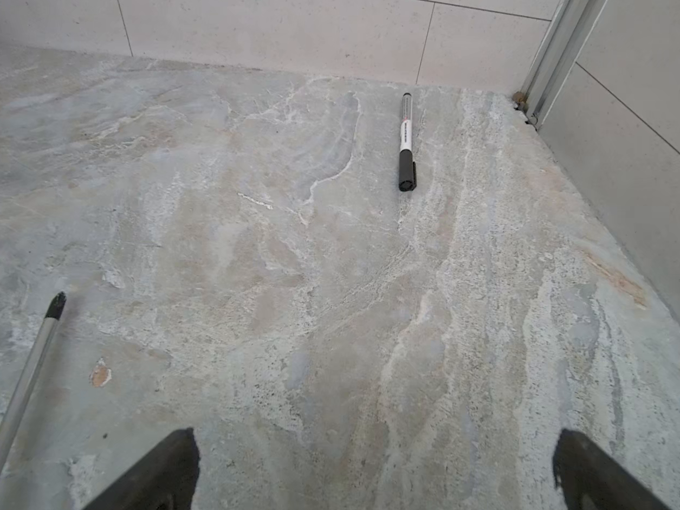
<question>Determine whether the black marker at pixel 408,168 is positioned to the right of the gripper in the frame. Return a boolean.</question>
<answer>true</answer>
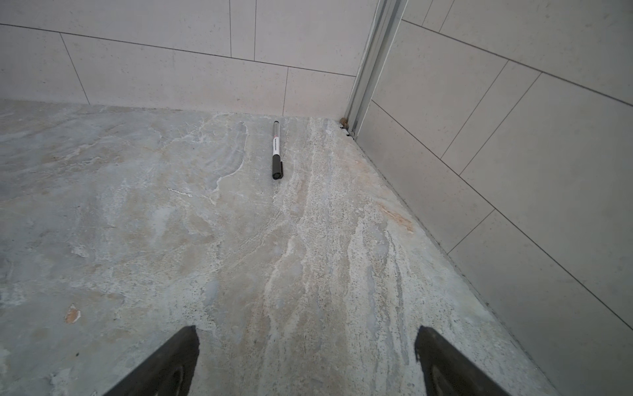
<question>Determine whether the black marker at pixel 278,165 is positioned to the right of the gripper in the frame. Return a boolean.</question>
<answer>false</answer>
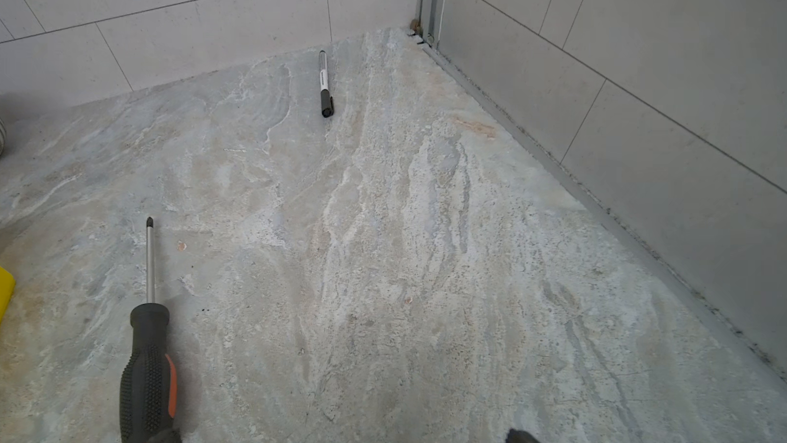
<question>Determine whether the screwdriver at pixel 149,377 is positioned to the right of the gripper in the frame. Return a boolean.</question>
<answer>false</answer>
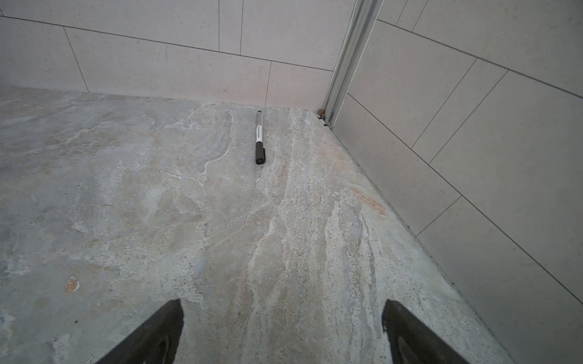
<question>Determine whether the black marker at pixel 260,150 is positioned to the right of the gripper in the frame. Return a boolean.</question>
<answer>false</answer>
